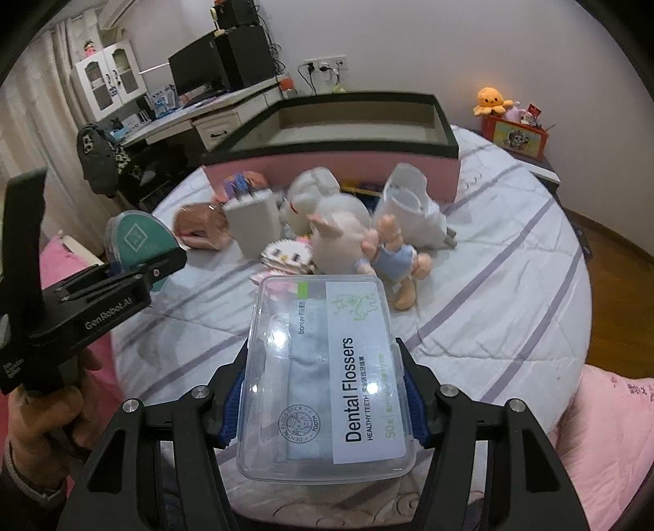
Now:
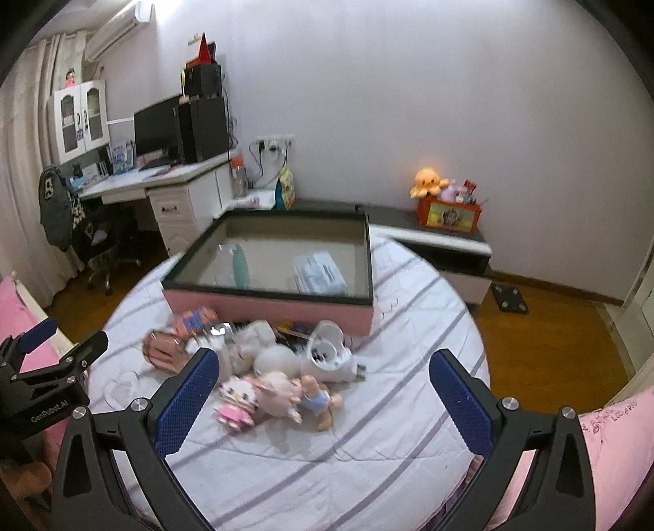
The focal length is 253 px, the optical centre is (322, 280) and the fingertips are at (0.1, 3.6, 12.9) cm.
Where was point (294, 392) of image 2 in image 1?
[368, 236]
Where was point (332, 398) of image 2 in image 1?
[418, 256]
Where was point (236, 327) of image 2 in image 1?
[288, 189]
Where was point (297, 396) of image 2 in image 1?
[371, 243]
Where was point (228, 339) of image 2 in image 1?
[278, 202]
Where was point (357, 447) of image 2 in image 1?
[452, 336]
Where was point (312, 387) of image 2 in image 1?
[392, 233]
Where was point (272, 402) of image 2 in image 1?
[334, 250]
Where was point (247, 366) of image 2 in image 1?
[301, 227]
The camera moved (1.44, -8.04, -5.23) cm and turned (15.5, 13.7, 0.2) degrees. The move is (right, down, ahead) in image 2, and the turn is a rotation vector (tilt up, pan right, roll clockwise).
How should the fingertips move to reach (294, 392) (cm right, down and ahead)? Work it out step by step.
Same point in image 1: (368, 236)
Lens distortion: too large to triangulate
Depth by eye ≈ 19.7 cm
Right of the camera ≈ -2.3 cm
Down from the camera ≈ 9.4 cm
Offset = (right, down, depth) − fingertips = (-2.3, 9.4, 19.7) − (0.1, 3.6, 12.9) = (-2.4, 5.8, 6.8) cm
Is that point where the fingertips would close? no
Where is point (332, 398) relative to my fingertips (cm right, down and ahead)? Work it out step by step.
Same point in image 1: (418, 256)
Lens distortion: too large to triangulate
Depth by eye ≈ 21.7 cm
Right of the camera ≈ 0.9 cm
Down from the camera ≈ 11.0 cm
Offset = (right, down, depth) − fingertips = (0.9, 11.0, 21.7) − (0.1, 3.6, 12.9) = (0.8, 7.4, 8.8) cm
Is that point where the fingertips would close? no
